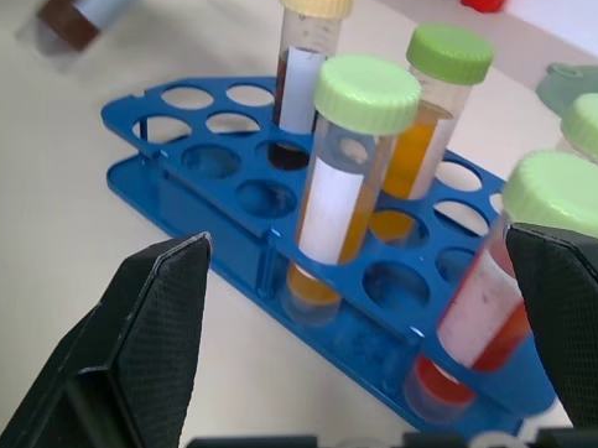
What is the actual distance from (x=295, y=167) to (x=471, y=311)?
0.412ft

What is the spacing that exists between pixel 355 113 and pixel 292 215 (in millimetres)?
71

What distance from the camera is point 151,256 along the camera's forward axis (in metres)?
0.08

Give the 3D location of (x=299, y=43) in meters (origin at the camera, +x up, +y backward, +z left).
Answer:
(0.086, -0.237, 0.000)

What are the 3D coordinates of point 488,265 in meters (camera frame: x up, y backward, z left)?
(-0.013, -0.147, -0.058)

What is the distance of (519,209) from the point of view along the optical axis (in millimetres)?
132

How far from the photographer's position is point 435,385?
185 millimetres

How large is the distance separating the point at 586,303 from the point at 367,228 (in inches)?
4.93

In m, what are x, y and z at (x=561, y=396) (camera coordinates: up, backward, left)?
(-0.029, -0.080, -0.044)

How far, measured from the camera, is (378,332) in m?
0.22

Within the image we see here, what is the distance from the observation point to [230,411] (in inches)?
7.43

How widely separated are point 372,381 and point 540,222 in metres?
0.11

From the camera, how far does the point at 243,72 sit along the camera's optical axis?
389mm

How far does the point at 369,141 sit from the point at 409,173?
0.250 ft

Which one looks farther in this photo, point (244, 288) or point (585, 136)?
point (244, 288)

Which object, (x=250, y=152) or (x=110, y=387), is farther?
(x=250, y=152)

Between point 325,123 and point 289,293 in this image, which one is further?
point 289,293

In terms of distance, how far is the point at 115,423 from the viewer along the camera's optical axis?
64 mm

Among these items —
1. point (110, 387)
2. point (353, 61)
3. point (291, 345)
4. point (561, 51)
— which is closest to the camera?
point (110, 387)

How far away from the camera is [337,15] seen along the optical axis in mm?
227

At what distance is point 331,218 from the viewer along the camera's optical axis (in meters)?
0.18

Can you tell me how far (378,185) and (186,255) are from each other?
0.339ft

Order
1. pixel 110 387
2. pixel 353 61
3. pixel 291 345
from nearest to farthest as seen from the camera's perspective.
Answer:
pixel 110 387 < pixel 353 61 < pixel 291 345
